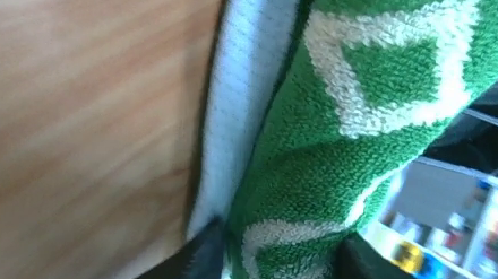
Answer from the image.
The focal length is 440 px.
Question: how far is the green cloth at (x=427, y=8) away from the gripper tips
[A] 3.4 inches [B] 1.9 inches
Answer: A

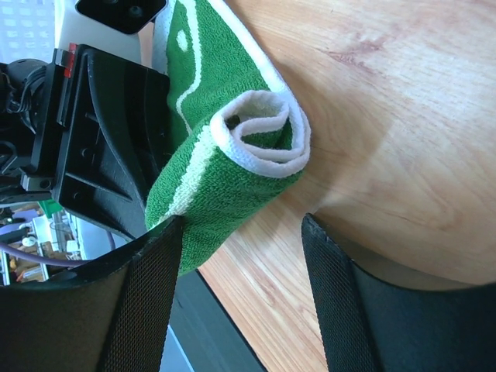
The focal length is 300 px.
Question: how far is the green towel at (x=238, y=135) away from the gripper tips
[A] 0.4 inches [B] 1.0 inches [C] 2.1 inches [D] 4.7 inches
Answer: C

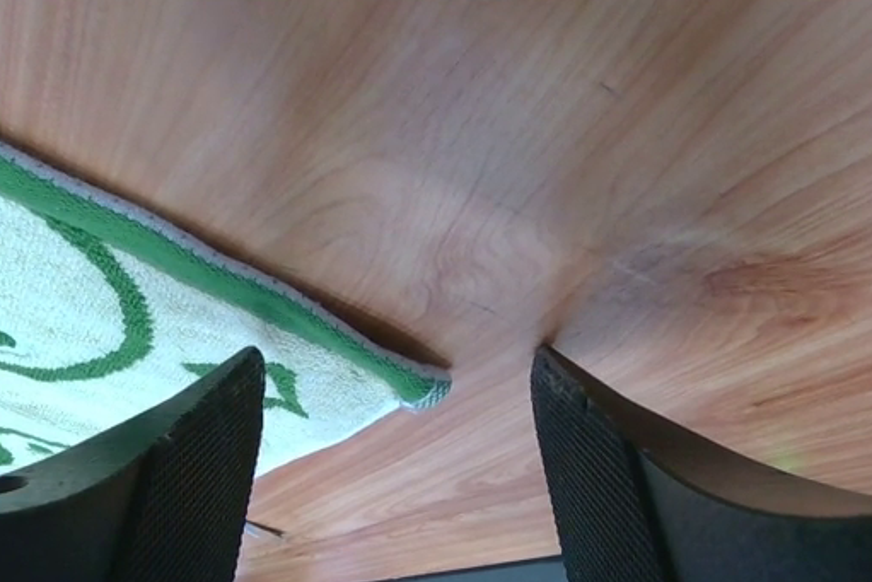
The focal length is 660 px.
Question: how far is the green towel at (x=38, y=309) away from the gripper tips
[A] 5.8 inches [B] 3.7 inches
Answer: B

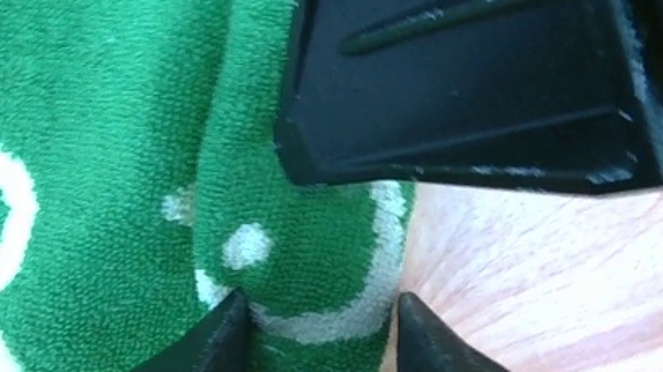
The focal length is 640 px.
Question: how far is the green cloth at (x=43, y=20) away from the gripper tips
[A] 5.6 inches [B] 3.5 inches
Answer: B

